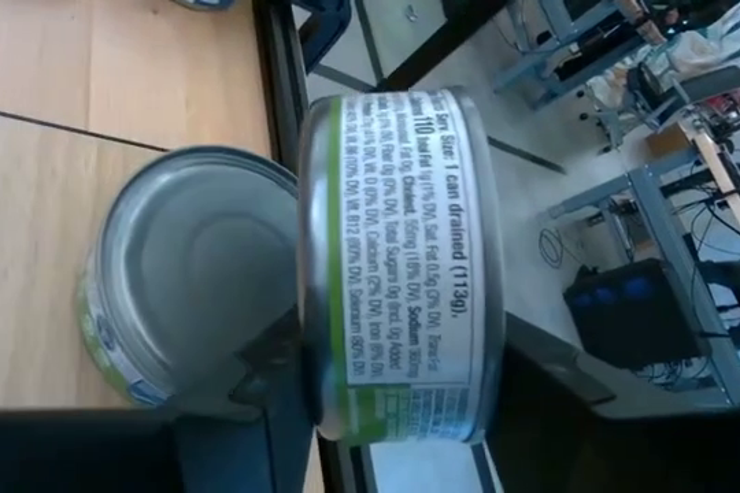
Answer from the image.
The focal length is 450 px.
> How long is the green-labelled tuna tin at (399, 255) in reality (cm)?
6.7 centimetres.
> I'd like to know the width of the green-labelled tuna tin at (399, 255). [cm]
3.4 centimetres.
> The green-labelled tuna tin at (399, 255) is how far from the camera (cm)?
7.4 centimetres.
